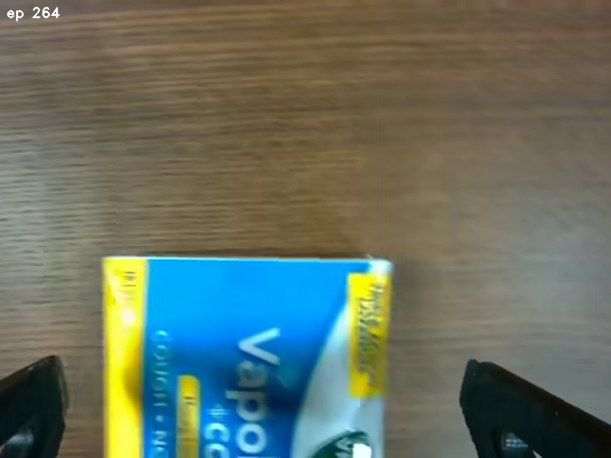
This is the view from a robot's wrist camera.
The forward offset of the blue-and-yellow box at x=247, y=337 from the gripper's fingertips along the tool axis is 1.9 centimetres.
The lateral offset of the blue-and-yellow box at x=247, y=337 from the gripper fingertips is 0.7 centimetres left.
